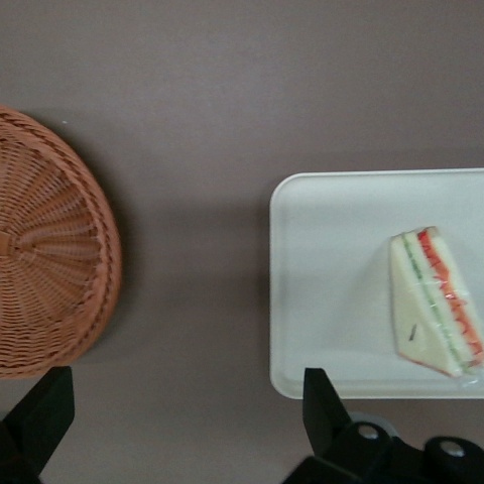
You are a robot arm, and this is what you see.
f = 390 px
Measured along its longest side, the sandwich is about 15 centimetres.
The range from the camera to the sandwich is 37 centimetres.
As the crow flies, the sandwich at (437, 303) to the cream tray at (329, 252) is 11 centimetres.
Judging by eye, the cream tray is 43 centimetres from the camera.
